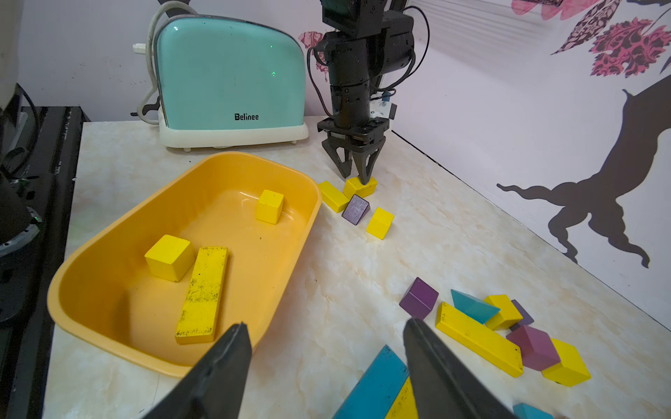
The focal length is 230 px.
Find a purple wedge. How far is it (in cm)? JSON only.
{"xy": [355, 210], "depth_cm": 37.9}
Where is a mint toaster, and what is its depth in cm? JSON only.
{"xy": [233, 75], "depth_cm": 38.7}
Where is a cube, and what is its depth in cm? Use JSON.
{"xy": [269, 206], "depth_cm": 31.8}
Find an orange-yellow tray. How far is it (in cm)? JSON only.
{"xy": [140, 227], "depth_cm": 23.3}
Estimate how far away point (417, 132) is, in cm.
69.4
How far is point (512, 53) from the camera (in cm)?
49.6
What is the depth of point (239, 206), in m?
0.34
